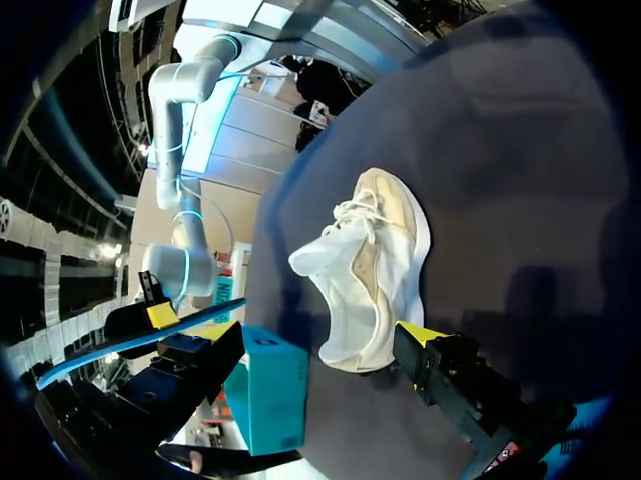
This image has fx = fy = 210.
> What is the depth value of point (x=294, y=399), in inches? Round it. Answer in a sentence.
Point (x=294, y=399) has a depth from the camera of 15 in.
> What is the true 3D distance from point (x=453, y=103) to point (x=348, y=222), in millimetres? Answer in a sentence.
The distance from point (x=453, y=103) to point (x=348, y=222) is 266 mm.
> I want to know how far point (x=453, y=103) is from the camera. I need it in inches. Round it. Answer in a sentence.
In this image, the depth of point (x=453, y=103) is roughly 9 in.
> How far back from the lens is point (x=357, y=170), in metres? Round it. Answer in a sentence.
Relative to the camera, point (x=357, y=170) sits at a depth of 0.42 m.
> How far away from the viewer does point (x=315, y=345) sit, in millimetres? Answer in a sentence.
From where the picture was taken, point (x=315, y=345) is about 424 mm away.
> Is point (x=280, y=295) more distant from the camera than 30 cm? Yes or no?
yes
